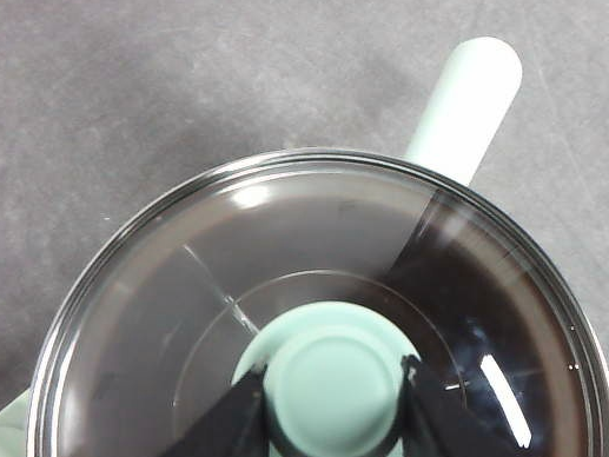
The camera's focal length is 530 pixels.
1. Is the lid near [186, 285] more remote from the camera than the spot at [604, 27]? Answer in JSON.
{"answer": false}
